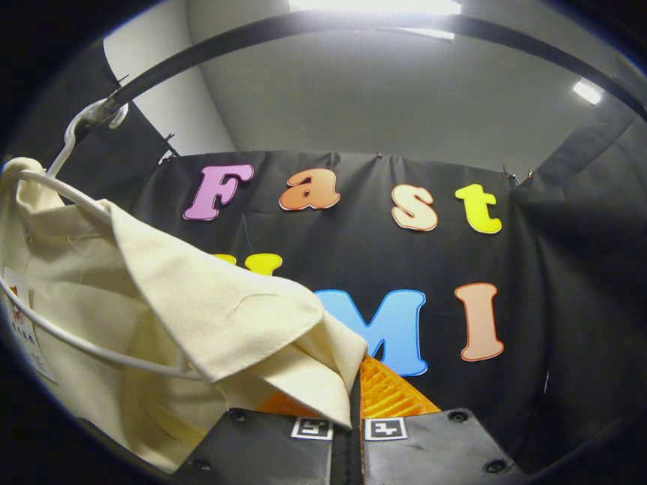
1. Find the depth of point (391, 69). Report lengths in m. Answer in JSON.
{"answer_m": 1.302}
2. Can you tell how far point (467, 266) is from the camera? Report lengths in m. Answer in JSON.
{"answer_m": 0.672}
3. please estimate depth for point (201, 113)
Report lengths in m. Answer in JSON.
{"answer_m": 1.635}
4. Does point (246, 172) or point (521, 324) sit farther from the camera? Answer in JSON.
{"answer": "point (246, 172)"}
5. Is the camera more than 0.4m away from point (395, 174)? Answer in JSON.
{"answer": true}
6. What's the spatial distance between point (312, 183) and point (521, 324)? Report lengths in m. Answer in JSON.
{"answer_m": 0.951}
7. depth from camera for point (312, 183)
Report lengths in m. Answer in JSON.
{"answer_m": 0.892}
